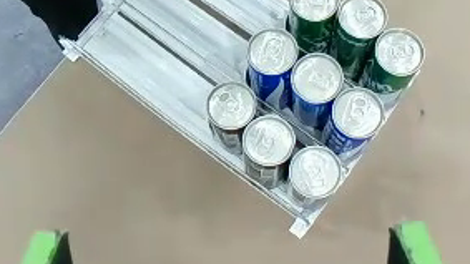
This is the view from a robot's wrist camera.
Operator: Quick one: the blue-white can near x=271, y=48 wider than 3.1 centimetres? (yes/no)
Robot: Yes.
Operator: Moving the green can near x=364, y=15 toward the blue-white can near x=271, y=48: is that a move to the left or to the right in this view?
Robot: Left.
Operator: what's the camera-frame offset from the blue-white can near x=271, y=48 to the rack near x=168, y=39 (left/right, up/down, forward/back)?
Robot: 12.0 centimetres left; 1.4 centimetres up; 15.5 centimetres forward.
